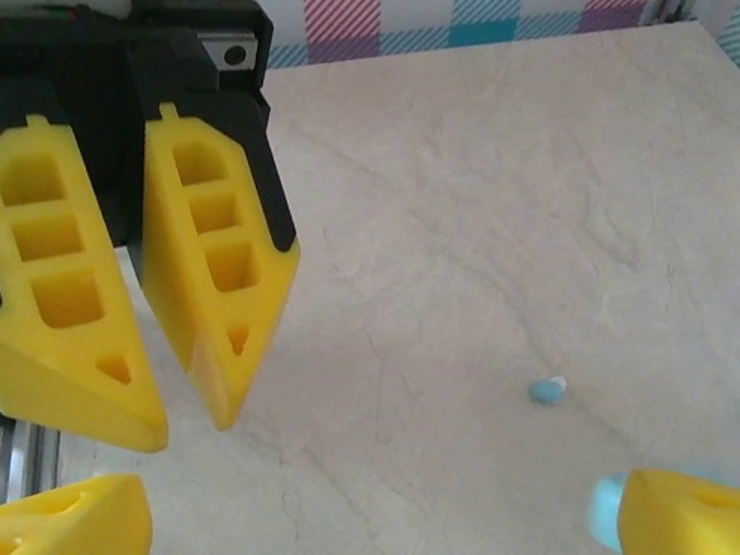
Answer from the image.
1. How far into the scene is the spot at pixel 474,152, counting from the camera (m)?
It's roughly 0.575 meters from the lens.
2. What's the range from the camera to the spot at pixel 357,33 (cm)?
Somewhere near 69.5 centimeters.
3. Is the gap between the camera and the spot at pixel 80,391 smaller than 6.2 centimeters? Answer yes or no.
no
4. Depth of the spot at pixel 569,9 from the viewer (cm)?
Around 73.5 centimeters.
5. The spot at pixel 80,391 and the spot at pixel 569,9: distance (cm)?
Roughly 78.6 centimeters in a straight line.
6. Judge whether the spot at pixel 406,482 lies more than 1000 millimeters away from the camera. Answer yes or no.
no
